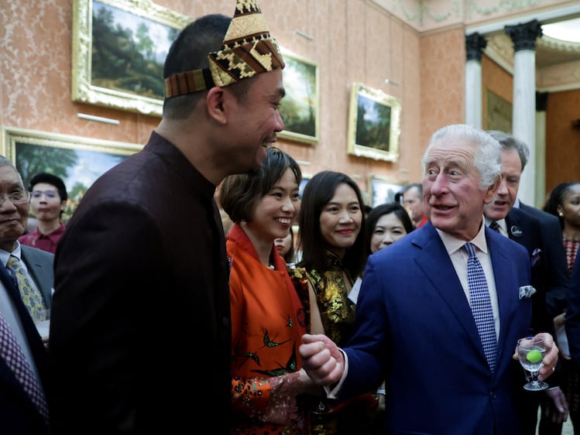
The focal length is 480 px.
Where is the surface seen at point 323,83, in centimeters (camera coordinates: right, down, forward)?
(63, -253, 907)

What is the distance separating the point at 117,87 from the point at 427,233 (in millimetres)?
4778

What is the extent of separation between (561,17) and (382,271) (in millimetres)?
11062

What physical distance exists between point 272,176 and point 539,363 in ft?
4.34

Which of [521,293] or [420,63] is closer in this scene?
[521,293]

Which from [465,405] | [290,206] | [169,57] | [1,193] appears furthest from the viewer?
[1,193]

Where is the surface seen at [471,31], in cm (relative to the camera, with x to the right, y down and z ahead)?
(434, -446, 1138)

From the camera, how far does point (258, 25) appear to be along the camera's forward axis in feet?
4.15

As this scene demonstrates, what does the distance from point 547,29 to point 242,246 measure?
50.7 ft

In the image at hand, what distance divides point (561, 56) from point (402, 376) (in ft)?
54.2

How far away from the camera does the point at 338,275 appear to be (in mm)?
2814

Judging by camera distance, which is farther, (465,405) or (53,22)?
(53,22)

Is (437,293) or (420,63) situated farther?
(420,63)

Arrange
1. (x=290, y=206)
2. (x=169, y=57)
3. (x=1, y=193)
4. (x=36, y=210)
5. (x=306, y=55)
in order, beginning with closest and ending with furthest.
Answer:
(x=169, y=57) → (x=290, y=206) → (x=1, y=193) → (x=36, y=210) → (x=306, y=55)

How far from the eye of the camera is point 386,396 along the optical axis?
76.9 inches

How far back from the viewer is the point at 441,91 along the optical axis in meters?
11.7

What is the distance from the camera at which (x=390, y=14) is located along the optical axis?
10.8 meters

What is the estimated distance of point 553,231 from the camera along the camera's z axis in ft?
10.6

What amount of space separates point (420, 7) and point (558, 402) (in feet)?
37.8

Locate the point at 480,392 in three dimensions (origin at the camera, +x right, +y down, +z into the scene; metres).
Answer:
(0.72, 0.66, 1.79)

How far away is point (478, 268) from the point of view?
1.99m

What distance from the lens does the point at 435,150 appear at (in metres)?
2.08

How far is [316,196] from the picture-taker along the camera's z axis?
2.96m
